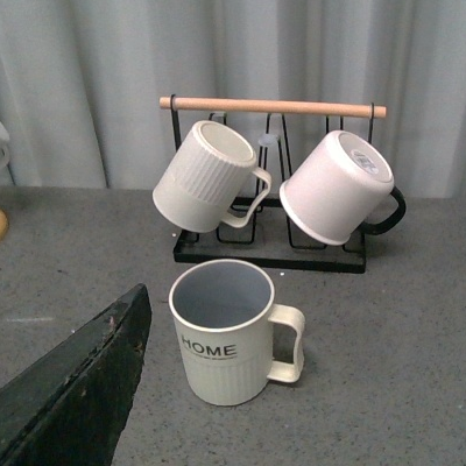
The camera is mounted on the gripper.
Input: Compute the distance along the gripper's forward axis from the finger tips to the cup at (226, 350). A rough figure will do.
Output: Roughly 7 inches.
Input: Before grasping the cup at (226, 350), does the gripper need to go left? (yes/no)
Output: yes
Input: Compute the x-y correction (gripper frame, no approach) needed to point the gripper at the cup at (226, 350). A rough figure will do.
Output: Left 2 inches / down 8 inches.
